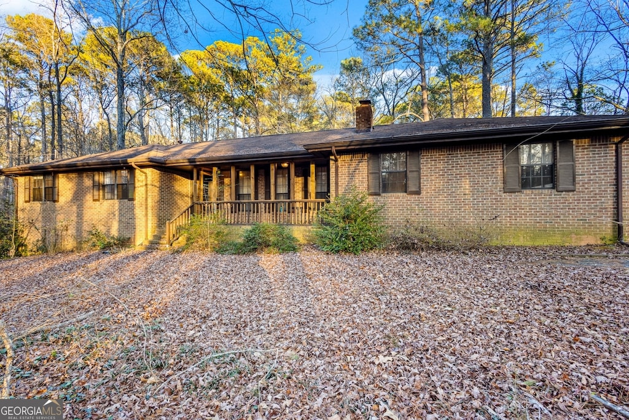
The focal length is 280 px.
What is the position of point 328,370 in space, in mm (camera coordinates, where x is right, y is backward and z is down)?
(141, -2729, 1570)

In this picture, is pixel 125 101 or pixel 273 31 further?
pixel 125 101

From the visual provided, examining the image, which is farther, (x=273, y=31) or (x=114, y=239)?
(x=114, y=239)

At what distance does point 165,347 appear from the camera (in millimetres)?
3229

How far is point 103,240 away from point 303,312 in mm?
10098

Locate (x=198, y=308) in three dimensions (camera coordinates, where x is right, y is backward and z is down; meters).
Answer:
(-1.82, -4.35, 1.53)

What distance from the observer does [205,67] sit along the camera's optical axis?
16953mm

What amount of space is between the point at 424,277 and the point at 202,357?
3987 millimetres

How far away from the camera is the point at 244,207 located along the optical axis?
10602mm

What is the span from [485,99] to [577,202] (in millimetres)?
10658

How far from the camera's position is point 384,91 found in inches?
878

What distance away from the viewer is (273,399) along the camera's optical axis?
2379mm

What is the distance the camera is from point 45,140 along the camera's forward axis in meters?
20.7

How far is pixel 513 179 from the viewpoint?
26.0ft

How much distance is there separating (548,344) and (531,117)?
915cm

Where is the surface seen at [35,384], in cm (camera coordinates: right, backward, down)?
(-271, -271, 169)

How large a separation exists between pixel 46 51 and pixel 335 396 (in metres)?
24.2

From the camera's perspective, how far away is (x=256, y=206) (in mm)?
11211

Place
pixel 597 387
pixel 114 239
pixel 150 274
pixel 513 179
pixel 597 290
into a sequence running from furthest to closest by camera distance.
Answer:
pixel 114 239, pixel 513 179, pixel 150 274, pixel 597 290, pixel 597 387

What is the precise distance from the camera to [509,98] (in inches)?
794

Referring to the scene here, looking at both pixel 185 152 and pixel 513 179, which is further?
pixel 185 152

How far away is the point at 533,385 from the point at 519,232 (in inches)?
272

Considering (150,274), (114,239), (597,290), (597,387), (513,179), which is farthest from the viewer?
(114,239)
